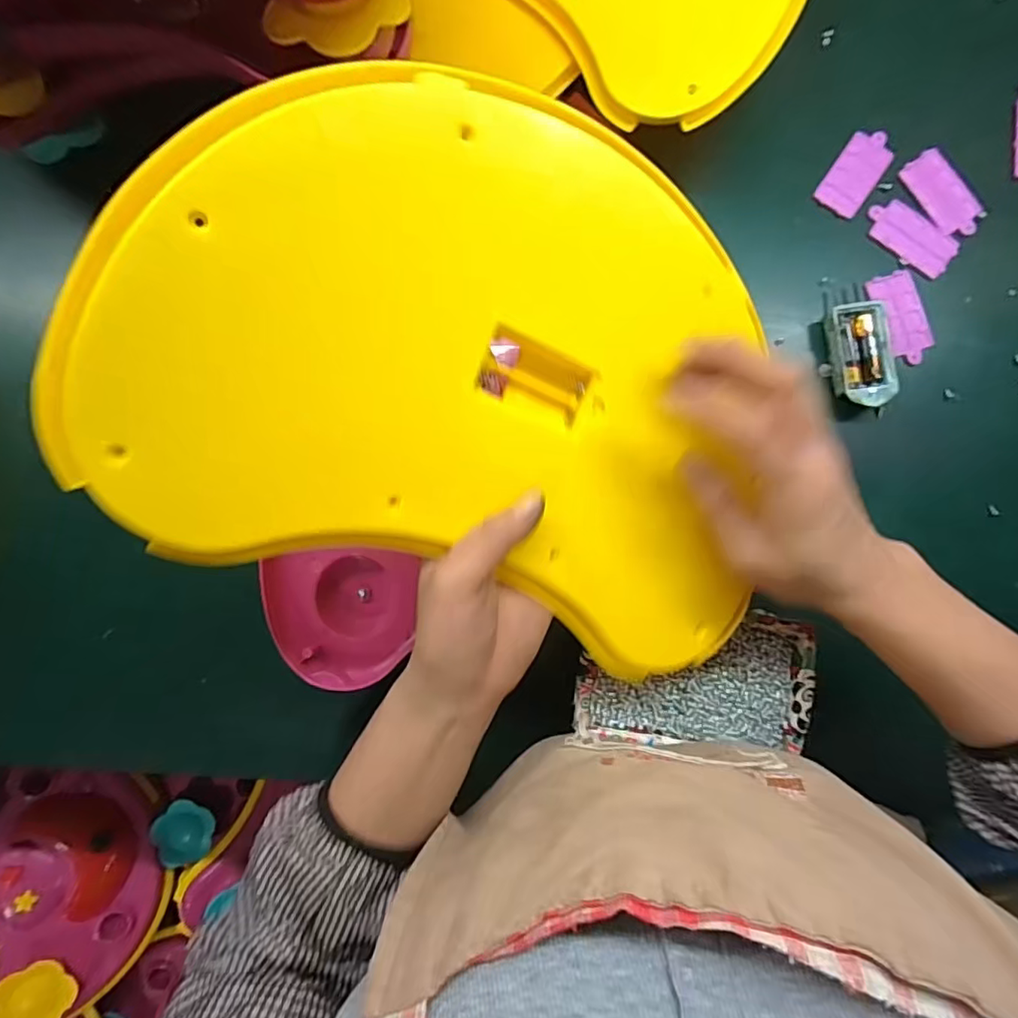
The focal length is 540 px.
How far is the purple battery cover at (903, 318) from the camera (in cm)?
40.6
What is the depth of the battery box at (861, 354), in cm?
39.7
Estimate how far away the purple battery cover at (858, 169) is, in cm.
41.1
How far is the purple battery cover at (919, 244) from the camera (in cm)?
40.9
